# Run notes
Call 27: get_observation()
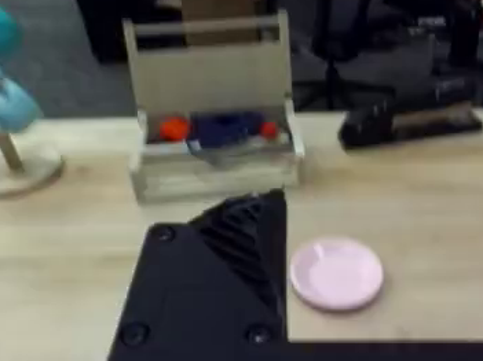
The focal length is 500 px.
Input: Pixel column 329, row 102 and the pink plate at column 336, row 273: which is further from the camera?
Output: pixel column 329, row 102
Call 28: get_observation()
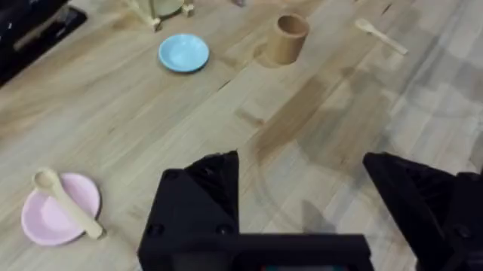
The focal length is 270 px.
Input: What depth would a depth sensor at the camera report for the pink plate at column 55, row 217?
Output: ~309 millimetres
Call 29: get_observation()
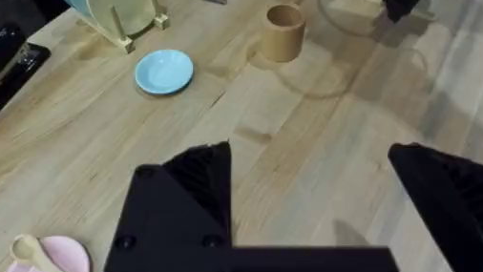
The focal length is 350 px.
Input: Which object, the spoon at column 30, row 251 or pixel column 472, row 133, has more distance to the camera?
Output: pixel column 472, row 133
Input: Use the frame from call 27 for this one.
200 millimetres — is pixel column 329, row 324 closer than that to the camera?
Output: no
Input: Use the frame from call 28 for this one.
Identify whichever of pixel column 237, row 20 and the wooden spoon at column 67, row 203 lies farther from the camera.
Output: pixel column 237, row 20
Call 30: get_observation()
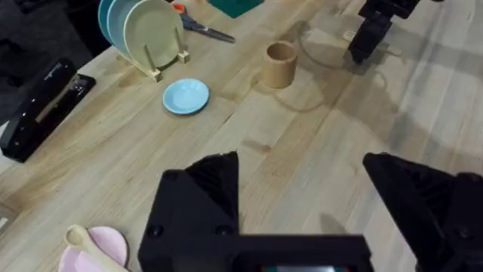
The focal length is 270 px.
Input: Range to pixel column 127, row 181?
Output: ~398 millimetres
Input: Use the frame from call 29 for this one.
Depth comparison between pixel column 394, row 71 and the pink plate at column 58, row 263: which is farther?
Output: pixel column 394, row 71
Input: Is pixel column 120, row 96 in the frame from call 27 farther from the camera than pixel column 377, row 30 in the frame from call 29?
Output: yes
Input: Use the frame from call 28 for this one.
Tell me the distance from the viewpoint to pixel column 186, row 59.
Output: ~444 millimetres
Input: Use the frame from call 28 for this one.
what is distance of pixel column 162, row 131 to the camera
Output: ~382 millimetres
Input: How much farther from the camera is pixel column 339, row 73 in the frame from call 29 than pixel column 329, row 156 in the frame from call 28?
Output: 78 millimetres
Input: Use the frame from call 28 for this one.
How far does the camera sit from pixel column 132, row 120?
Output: ~385 millimetres
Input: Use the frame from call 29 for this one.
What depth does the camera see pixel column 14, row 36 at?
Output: ~446 millimetres
